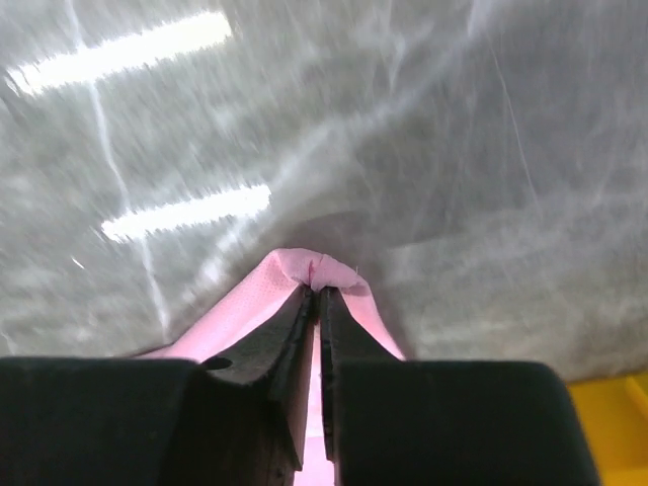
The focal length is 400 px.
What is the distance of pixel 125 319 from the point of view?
18.0cm

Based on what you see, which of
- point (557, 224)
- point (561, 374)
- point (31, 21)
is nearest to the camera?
point (31, 21)

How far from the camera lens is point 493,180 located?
0.472 feet

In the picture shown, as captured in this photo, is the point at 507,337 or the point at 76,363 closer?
the point at 76,363

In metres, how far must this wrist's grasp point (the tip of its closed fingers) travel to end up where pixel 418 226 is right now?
0.046

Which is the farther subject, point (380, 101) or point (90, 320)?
point (90, 320)

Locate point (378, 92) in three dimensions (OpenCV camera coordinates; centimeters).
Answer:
(1.5, -4.8, 12.8)

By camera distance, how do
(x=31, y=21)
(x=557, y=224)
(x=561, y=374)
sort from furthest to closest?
1. (x=561, y=374)
2. (x=557, y=224)
3. (x=31, y=21)

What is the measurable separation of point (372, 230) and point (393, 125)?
0.136ft

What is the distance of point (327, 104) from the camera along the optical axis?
13.0cm

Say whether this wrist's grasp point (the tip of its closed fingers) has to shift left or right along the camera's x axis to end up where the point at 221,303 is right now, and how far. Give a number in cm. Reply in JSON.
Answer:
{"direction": "left", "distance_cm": 4.1}

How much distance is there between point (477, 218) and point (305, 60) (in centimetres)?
8.5

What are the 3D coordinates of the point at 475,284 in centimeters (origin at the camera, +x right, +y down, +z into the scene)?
(6.1, 1.8, 16.9)

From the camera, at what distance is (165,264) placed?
0.538ft

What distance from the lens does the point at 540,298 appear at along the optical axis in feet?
0.568

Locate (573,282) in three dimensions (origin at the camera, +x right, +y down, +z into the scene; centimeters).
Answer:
(10.3, 1.8, 16.9)

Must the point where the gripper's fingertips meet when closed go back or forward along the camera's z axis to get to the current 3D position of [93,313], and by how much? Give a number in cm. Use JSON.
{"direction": "forward", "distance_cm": 2.9}

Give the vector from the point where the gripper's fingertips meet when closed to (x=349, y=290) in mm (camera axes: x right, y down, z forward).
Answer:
(12, 0, 2)

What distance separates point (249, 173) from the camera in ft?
0.468

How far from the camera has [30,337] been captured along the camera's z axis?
0.613ft

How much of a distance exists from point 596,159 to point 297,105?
4.21 inches

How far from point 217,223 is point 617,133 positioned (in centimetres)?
14.6

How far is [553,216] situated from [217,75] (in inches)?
5.17

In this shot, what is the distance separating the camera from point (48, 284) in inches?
6.68

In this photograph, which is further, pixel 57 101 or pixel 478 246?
pixel 478 246

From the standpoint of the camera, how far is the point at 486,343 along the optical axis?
18.8cm
